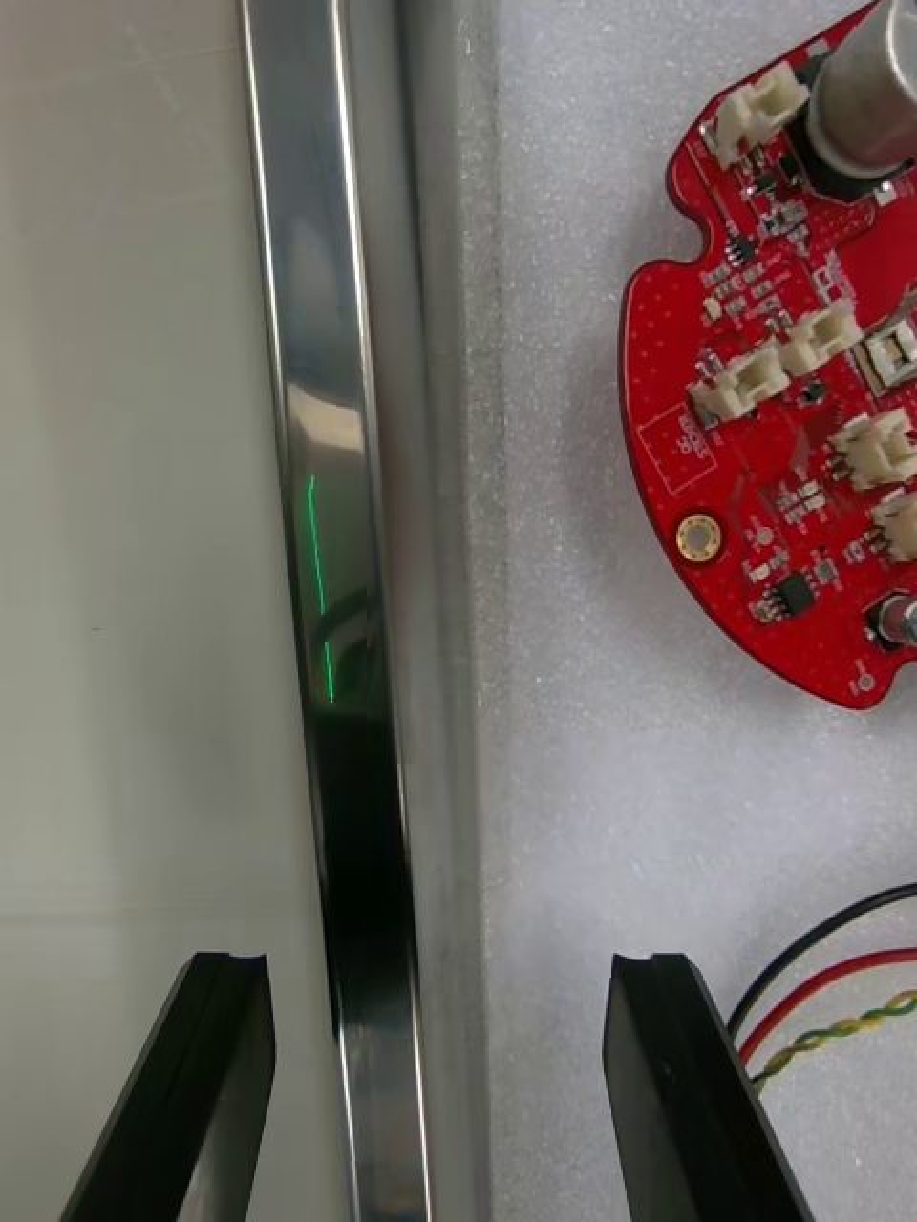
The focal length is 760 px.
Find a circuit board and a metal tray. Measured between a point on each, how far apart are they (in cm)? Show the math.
Circuit board: pixel (805, 442), depth: about 9.4 cm
Metal tray: pixel (352, 575), depth: about 9.7 cm
Difference across the image: about 5.9 cm
Depth difference = 9.7 - 9.4 = 0.3 cm
Total distance = sqrt(difference across the image^2 + depth difference^2) = sqrt(5.9^2 + 0.3^2) = 5.9 cm
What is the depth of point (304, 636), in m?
0.099
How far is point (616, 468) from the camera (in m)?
0.108
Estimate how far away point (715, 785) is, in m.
0.116
